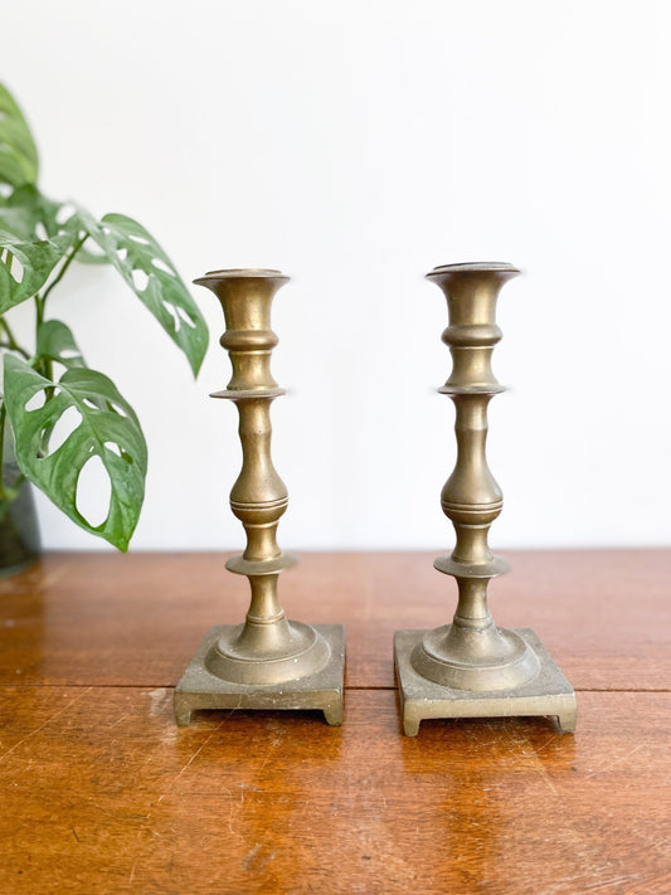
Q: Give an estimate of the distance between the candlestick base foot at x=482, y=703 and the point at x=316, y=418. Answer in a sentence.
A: In the real scene, the candlestick base foot at x=482, y=703 and the point at x=316, y=418 are separated by 263 mm, point to point.
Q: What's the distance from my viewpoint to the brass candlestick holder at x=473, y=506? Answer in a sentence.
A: The brass candlestick holder at x=473, y=506 is at a depth of 385 mm.
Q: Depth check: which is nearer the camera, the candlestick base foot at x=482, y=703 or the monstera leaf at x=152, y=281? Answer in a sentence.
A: Weighing the candlestick base foot at x=482, y=703 against the monstera leaf at x=152, y=281 for camera distance, the nearer is the candlestick base foot.
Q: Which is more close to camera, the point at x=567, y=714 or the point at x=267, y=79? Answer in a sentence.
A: Of the point at x=567, y=714 and the point at x=267, y=79, nearest the camera position is the point at x=567, y=714.
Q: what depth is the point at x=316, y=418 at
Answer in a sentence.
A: From the viewpoint of this photo, the point at x=316, y=418 is 593 mm away.
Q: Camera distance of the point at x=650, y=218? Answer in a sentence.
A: Seen from the camera, the point at x=650, y=218 lies at a depth of 554 mm.
